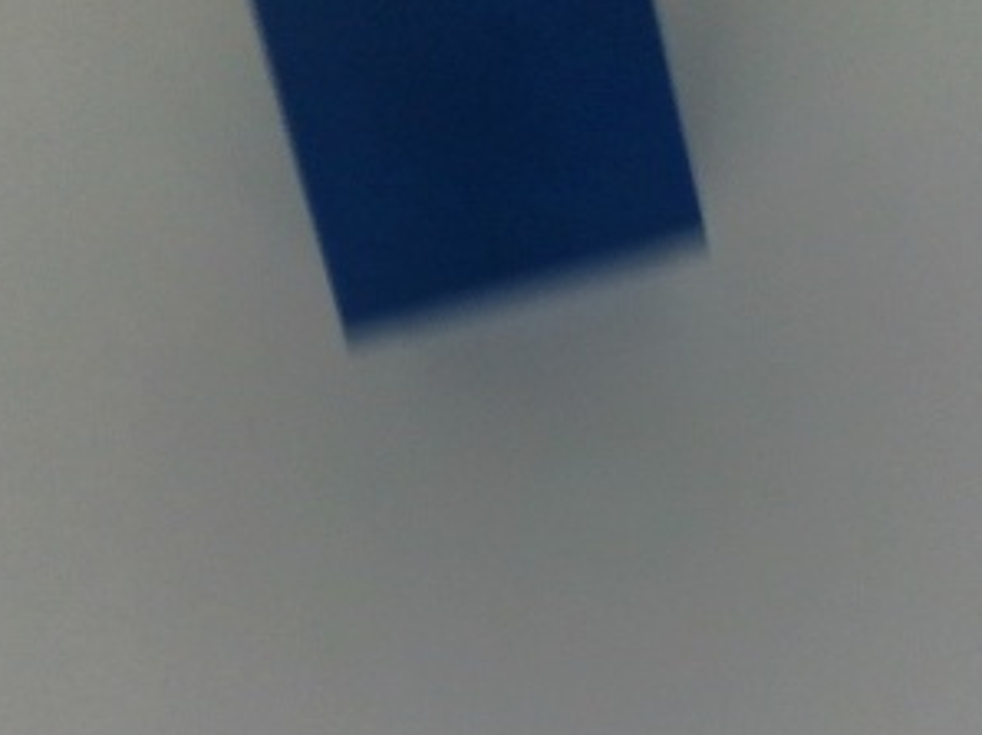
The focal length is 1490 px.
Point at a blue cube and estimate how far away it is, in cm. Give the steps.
Location: (472, 120)
Edges: (290, 139), (659, 38)
Span in pixels = sqrt((659 - 290)**2 + (139 - 38)**2) = 383 px
Actual span ~ 4.8 cm
Depth = focal length * actual span / span in pixels = 1490 * 4.8 / 383 = 18.7 cm
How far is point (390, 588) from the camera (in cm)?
25.5
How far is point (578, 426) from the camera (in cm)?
25.1
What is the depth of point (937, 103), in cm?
24.4
